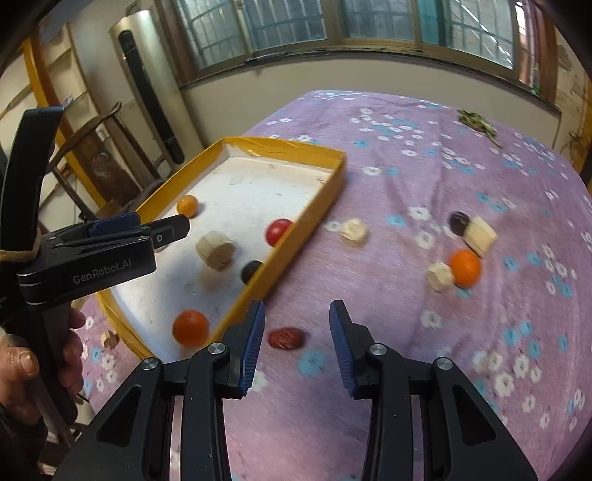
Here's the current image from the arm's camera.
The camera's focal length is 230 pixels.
**Camera-wise, point (418, 295) or point (209, 291), which is closer?**
point (418, 295)

**What is the distance between point (236, 130) and point (209, 291), measured point to point?**
70.4 inches

**Which is closer to the camera if you compare point (421, 140) and point (236, 130)?**
point (421, 140)

**Point (421, 140) to point (407, 264), how far?**
11.0 inches

**Work out how far point (419, 373) is from the camera's viewpoint.**
2.5 inches

